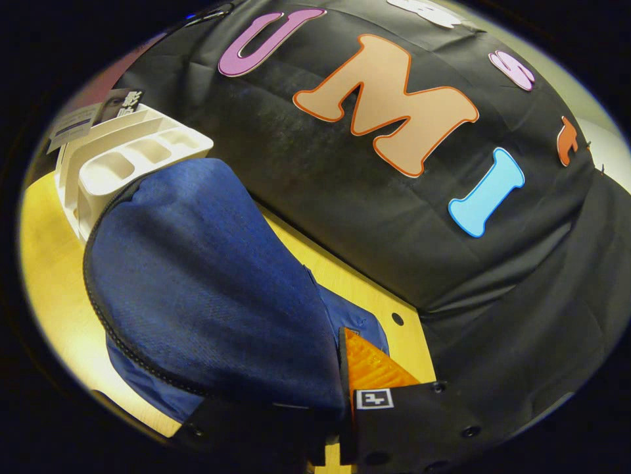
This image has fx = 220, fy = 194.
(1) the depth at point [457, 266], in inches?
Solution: It's about 20.8 in away.
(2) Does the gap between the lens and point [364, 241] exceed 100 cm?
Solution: no
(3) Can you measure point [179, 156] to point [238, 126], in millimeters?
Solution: I'd say 276 mm.
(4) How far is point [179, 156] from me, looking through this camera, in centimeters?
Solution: I'd say 22.4 cm.
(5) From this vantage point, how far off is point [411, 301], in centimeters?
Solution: Roughly 61.8 cm.
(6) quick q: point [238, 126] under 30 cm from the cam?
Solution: no
